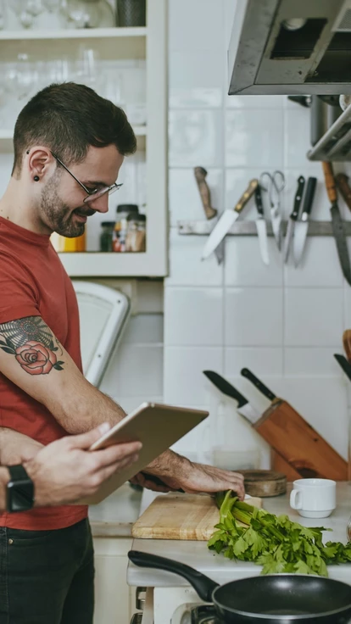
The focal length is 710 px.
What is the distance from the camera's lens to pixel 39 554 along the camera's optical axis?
1.25 metres

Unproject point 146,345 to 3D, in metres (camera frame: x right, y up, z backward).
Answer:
(-0.09, -0.10, -2.19)

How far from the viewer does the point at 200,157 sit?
2049 mm

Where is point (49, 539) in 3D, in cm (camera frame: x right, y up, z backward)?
(-22, -41, -127)

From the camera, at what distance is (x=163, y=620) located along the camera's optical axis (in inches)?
41.9

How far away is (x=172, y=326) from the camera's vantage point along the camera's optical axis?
204 cm

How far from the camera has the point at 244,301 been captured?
80.1 inches

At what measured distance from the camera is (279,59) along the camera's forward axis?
103 centimetres

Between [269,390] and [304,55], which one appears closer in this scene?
[304,55]

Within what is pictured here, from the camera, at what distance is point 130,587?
1.67 m

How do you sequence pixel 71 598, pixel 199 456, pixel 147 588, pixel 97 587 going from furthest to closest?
pixel 199 456 → pixel 97 587 → pixel 71 598 → pixel 147 588

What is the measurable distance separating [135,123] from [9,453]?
3.84 feet

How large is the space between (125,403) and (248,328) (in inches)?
17.8

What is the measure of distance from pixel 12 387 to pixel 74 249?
81cm

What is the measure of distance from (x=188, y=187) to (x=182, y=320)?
38cm

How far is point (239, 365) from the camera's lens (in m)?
2.04

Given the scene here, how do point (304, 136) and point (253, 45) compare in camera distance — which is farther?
point (304, 136)

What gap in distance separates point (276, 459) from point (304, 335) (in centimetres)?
37

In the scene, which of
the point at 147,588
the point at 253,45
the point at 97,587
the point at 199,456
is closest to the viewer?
the point at 253,45

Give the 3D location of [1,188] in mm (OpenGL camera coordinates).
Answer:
(-546, 386, -2227)

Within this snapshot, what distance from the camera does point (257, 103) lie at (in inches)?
80.2

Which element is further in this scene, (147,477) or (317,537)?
(147,477)

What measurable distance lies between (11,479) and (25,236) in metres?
0.56
